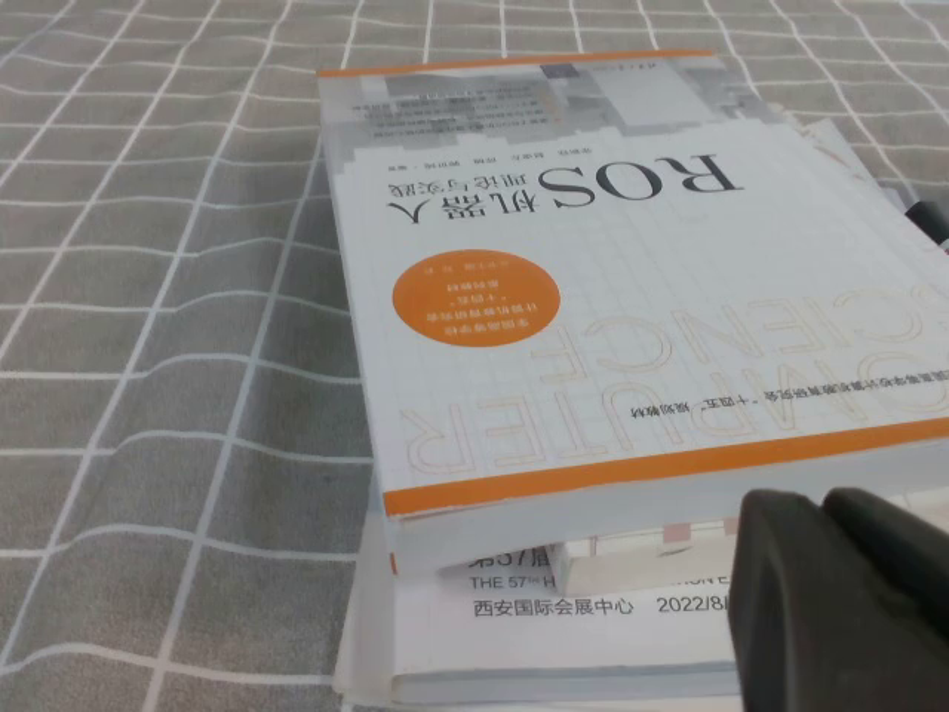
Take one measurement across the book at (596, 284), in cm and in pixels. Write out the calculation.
Real size ≈ 19.7 cm
Edges: (353, 324), (923, 232)
Size in the image = √((923 − 353)² + (324 − 232)²) = 577 px
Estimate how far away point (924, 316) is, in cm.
27.2
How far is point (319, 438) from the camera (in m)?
0.300
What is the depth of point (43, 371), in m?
0.327
